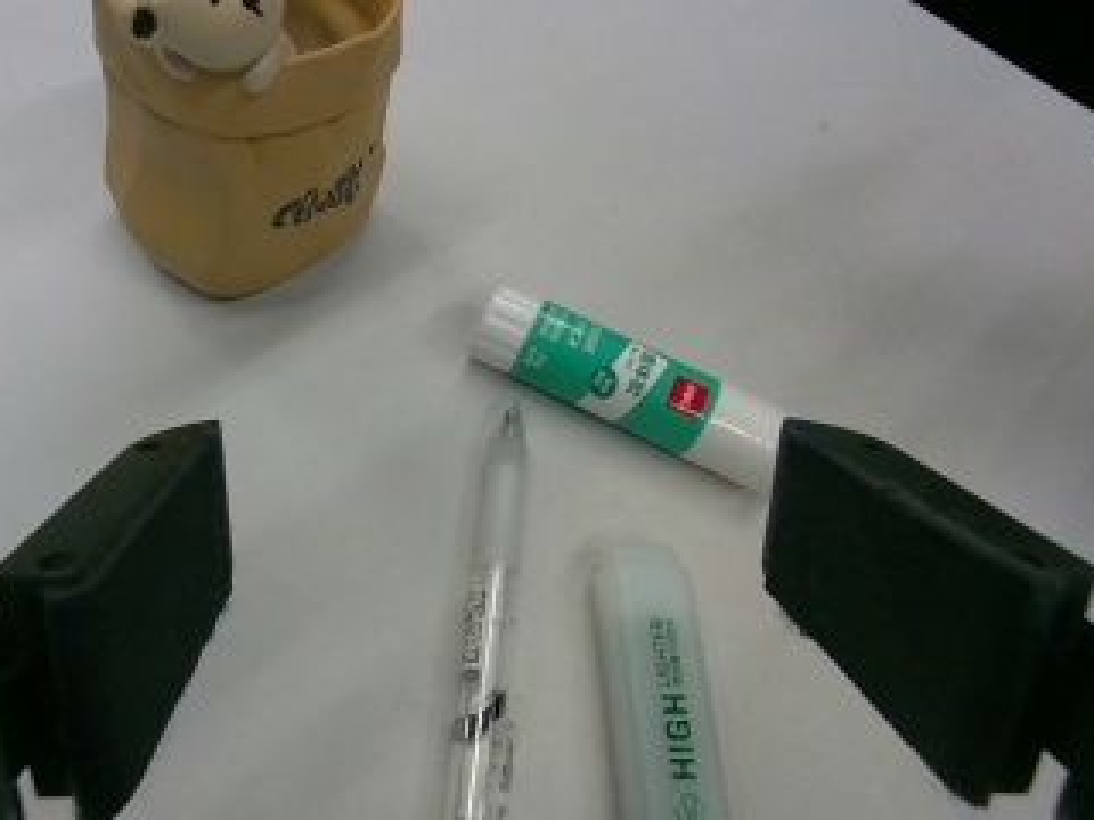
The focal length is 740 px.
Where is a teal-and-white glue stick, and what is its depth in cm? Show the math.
Position in the image: (565, 353)
Edges: (615, 425), (652, 348)
Span in the image = √((652 - 615)² + (425 - 348)²) = 85 px
True span ≈ 2.5 cm
Distance = focal length · true span / span in the image = 740 · 2.5 / 85 = 21.8 cm
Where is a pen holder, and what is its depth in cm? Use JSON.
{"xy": [241, 165], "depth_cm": 18.9}
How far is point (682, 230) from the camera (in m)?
0.287
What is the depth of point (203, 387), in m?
0.212
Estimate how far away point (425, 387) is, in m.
0.226
